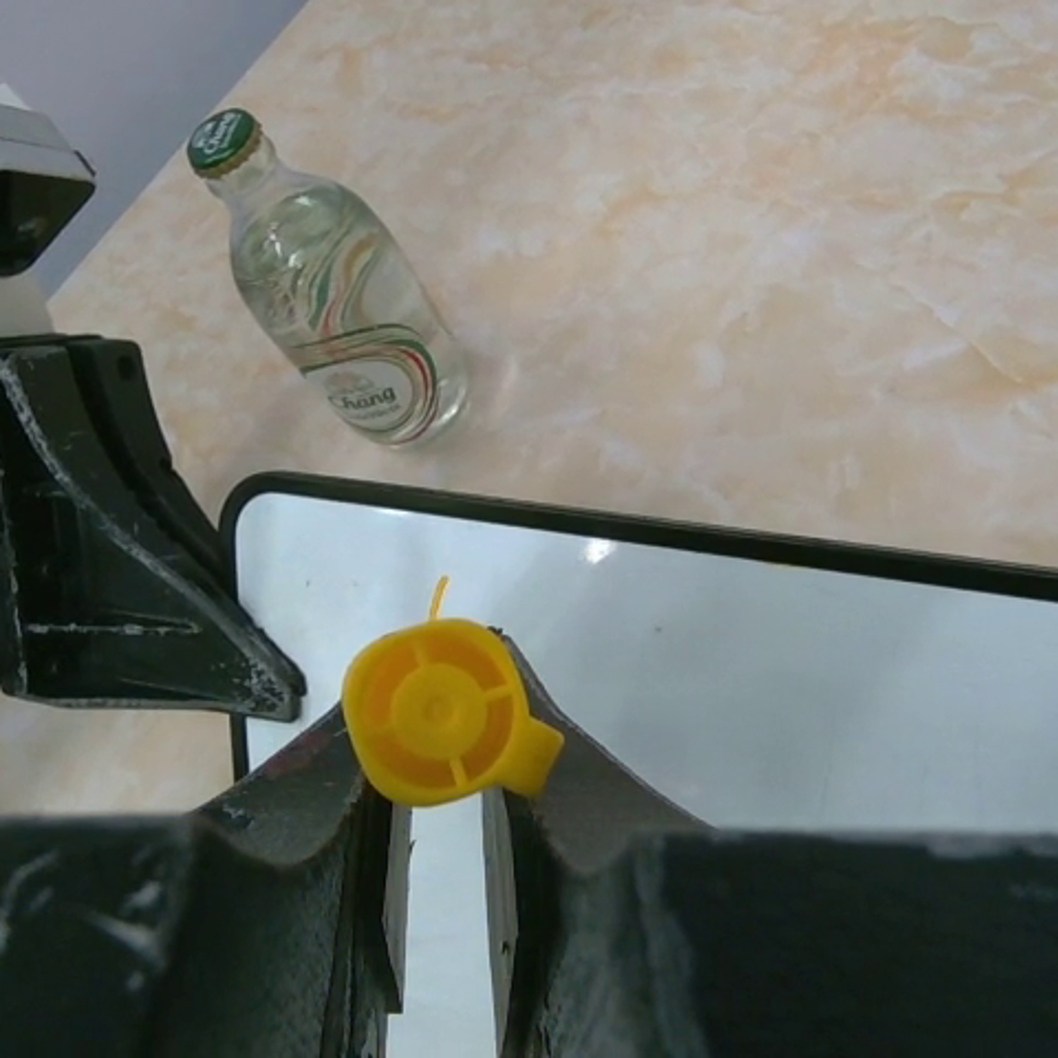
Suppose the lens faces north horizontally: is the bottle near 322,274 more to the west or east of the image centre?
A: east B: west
B
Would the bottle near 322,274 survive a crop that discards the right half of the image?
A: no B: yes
B
